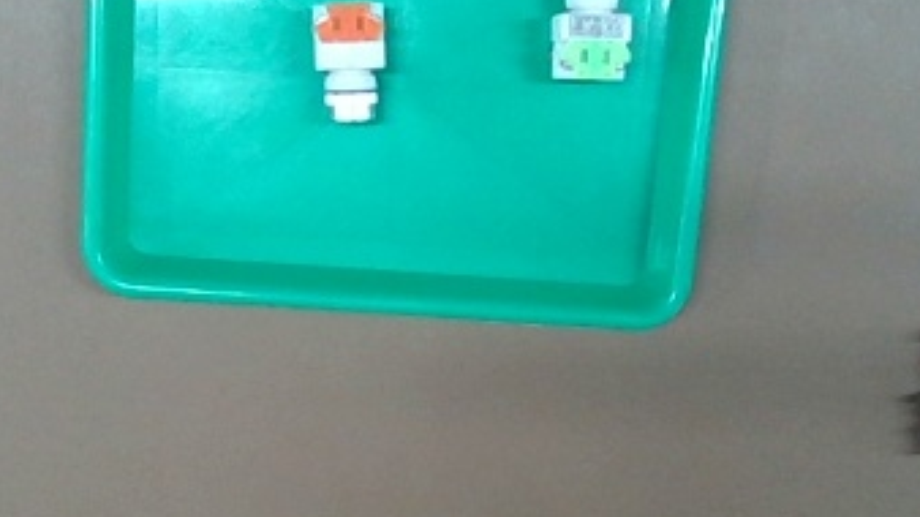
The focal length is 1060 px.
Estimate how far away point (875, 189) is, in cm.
60.4
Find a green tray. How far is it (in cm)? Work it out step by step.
Position in the image: (515, 194)
Endpoints: (88, 50), (712, 97)
Apparent size = sqrt((712 - 88)**2 + (97 - 50)**2) = 626 px
Actual size ~ 33.5 cm
Depth = focal length * actual size / apparent size = 1060 * 33.5 / 626 = 56.7 cm
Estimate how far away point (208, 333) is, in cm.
61.4
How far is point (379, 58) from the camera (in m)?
0.554
